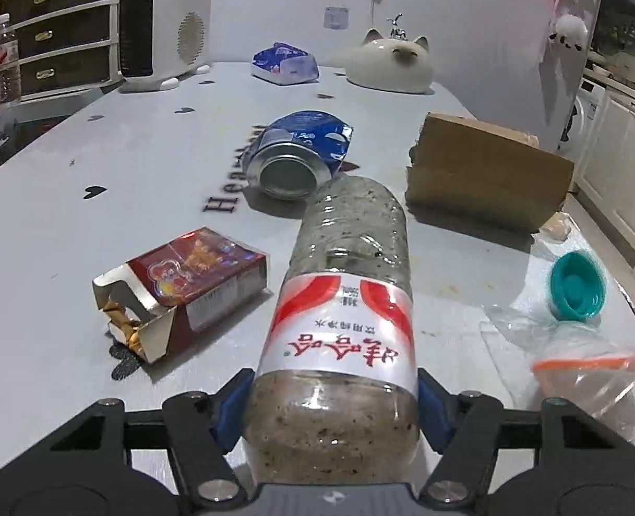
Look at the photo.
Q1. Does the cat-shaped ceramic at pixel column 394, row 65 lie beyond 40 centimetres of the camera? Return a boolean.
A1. True

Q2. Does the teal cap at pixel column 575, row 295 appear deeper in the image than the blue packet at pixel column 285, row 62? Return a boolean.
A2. False

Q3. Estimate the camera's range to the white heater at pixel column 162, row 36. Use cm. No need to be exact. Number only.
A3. 57

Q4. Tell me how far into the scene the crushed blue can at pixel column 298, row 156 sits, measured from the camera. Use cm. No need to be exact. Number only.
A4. 29

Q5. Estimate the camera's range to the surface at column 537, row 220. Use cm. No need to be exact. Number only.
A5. 30

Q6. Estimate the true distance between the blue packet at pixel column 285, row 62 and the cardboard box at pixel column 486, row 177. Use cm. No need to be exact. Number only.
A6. 50

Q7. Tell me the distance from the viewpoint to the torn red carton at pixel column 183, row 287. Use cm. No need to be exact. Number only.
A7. 19

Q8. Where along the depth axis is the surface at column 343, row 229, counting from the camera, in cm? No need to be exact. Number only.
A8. 17

